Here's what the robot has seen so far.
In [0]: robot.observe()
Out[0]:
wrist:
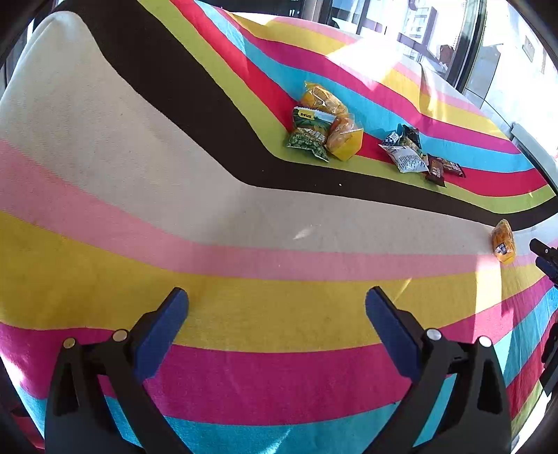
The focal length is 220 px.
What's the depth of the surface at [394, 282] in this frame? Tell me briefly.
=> Its depth is about 14.3cm.
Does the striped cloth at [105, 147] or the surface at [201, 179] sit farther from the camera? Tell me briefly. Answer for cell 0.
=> The surface at [201, 179] is more distant.
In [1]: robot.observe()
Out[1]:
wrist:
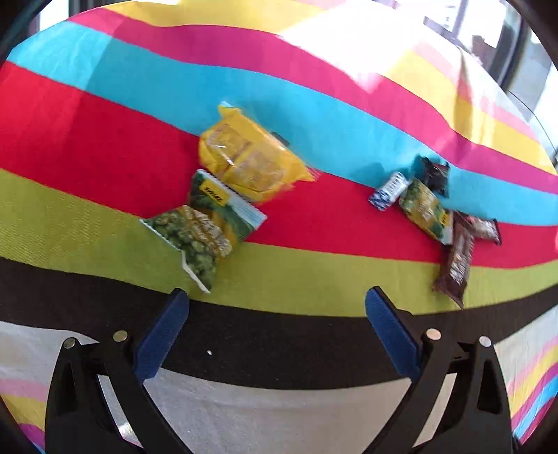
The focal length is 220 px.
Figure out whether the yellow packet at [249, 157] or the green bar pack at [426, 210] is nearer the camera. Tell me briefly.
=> Looks like the yellow packet.
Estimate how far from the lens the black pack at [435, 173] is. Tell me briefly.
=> 17.2cm.
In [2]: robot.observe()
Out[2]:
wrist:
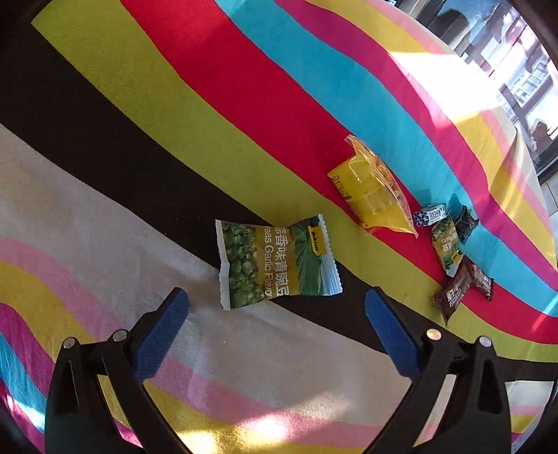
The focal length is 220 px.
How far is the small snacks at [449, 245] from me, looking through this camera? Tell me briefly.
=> 18.3cm or so.
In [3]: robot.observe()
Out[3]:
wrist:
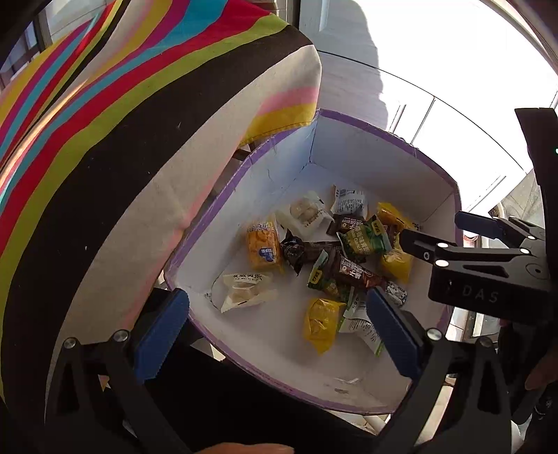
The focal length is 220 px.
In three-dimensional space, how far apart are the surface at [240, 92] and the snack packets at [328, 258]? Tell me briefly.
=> Around 20.9cm.
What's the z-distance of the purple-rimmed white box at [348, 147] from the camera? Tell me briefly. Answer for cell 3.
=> Roughly 30.8cm from the viewpoint.
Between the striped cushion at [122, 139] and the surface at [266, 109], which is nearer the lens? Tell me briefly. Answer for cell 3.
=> The striped cushion at [122, 139] is nearer.
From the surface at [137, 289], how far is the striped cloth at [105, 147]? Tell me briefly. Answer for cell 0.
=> Somewhere around 8.0cm.
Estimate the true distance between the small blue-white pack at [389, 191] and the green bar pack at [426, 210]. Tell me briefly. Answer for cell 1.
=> They're about 4.2cm apart.
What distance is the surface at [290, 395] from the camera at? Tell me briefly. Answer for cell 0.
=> Close to 8.9cm.
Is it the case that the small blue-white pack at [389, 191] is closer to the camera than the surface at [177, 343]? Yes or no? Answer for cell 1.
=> No.
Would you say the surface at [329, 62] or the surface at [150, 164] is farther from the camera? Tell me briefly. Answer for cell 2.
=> I'd go with the surface at [329, 62].
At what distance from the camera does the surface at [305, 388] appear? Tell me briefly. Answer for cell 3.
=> It's about 14.5cm away.
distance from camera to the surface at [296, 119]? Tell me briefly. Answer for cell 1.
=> Its depth is about 15.1cm.
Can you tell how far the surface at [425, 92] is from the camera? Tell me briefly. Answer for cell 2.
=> It's roughly 14.8cm from the lens.
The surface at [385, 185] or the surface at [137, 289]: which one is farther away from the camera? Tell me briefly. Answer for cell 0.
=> Probably the surface at [385, 185].
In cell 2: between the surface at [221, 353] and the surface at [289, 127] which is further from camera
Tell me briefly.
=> The surface at [289, 127], it's more distant.
